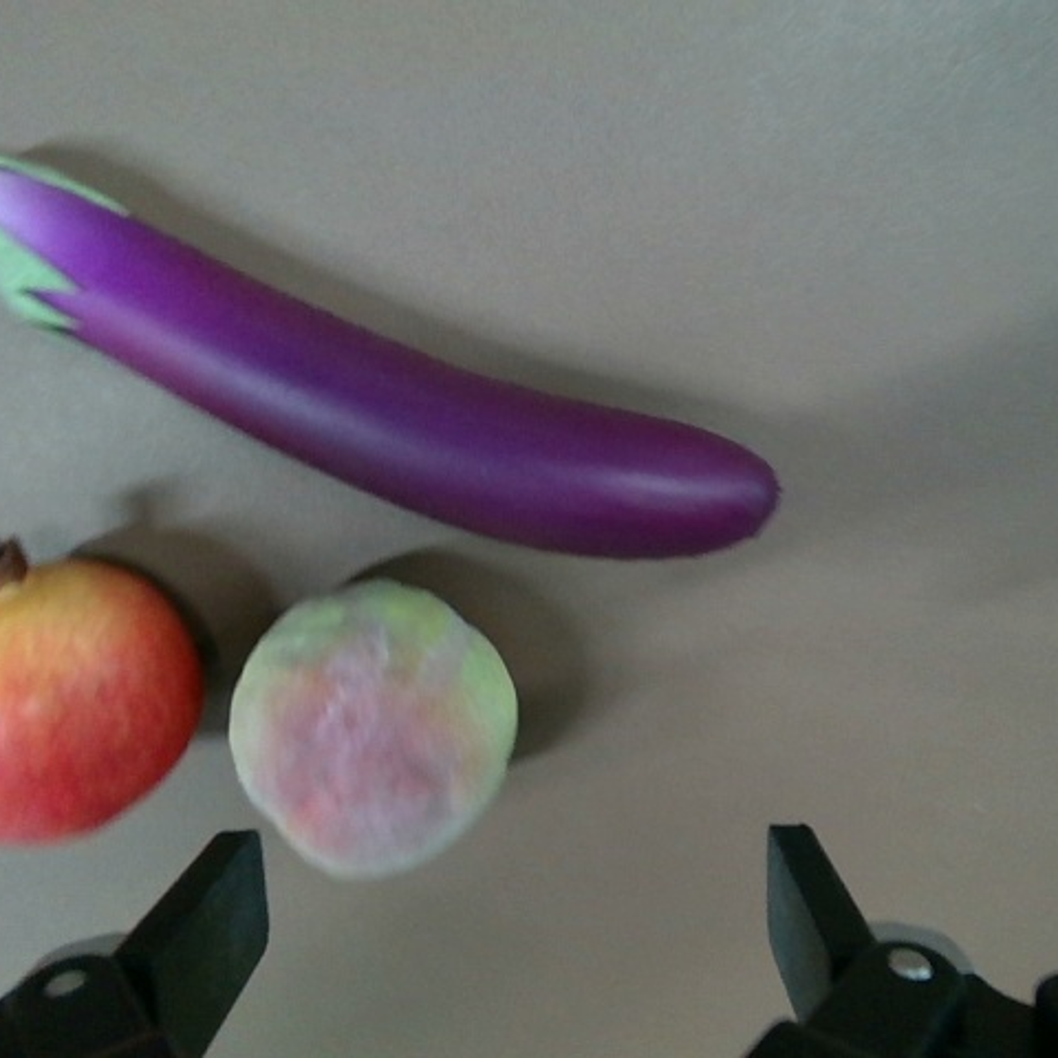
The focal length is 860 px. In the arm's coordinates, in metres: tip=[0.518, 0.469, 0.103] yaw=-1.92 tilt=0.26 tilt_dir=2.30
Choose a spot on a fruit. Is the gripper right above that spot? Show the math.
Fruit: pixel (42, 704)
Spot straight below the gripper: (575, 618)
Gap right in the image ≈ -0.127 m
Gap up in the image ≈ 0.002 m
Image right, in the arm's axes = (cos(yaw), sin(yaw)) = (cos(-1.92), sin(-1.92)) = (-0.342, -0.940)
Image up, in the arm's axes = (-sin(yaw), cos(yaw)) = (0.940, -0.342)
Move = gap right * image right + gap up * image up = -0.127 * (-0.342, -0.940) + 0.002 * (0.940, -0.342) = (0.045, 0.119) m
Goal = tip + move = (0.518, 0.469) + (0.045, 0.119) = (0.563, 0.588) m
Distance to move = sqrt(0.045^2 + 0.119^2) = 0.127 m
Lined up (within 0.02 m)? 0.127 >= 0.02, so no
